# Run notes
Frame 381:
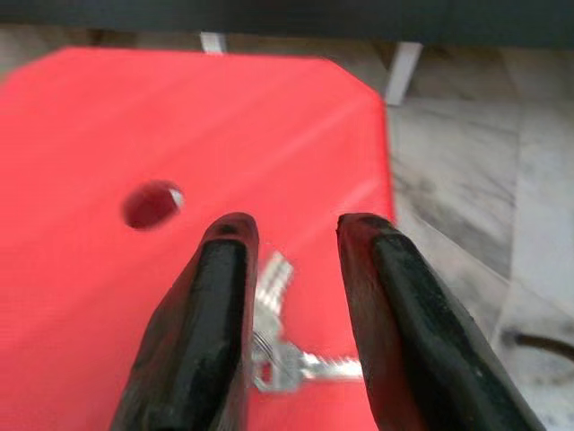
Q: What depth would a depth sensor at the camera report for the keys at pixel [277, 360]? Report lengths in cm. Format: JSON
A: {"result_cm": 14.3}
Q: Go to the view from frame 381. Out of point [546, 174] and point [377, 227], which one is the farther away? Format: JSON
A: {"result": "point [546, 174]"}
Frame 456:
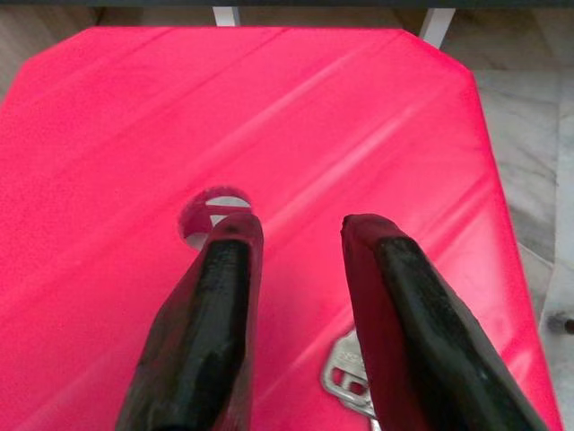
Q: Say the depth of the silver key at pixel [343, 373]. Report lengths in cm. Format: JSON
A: {"result_cm": 12.3}
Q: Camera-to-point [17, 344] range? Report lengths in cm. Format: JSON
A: {"result_cm": 13.0}
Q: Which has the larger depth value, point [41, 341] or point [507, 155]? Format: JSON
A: {"result": "point [507, 155]"}
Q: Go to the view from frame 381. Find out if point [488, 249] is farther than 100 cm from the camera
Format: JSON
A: {"result": false}
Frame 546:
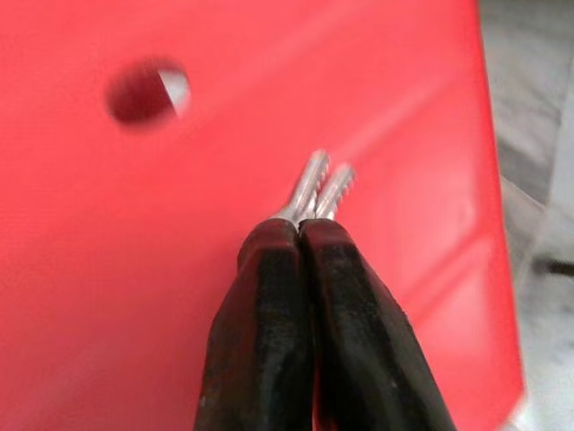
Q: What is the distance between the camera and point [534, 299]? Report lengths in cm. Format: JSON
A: {"result_cm": 55.3}
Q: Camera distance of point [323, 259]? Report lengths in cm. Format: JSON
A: {"result_cm": 6.9}
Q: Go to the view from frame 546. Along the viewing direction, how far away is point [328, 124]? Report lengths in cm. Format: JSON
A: {"result_cm": 12.7}
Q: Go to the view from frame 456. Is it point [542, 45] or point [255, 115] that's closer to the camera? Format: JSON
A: {"result": "point [255, 115]"}
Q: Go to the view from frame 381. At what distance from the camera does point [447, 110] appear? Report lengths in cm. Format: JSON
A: {"result_cm": 85.5}
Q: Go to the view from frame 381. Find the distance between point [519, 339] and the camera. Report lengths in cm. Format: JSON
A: {"result_cm": 58.0}
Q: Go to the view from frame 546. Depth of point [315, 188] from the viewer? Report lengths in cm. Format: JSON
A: {"result_cm": 11.8}
